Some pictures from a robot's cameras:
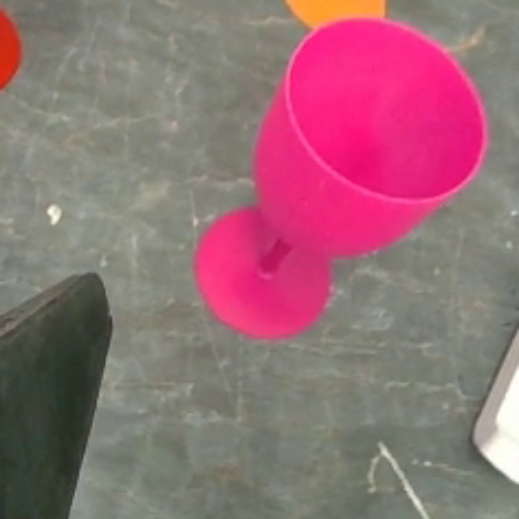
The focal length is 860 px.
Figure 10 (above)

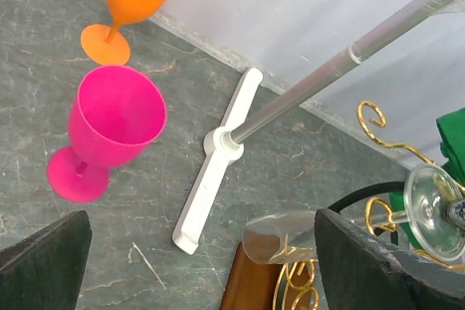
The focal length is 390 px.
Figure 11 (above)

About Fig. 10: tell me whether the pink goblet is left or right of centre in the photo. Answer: Right.
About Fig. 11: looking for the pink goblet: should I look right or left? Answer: Left.
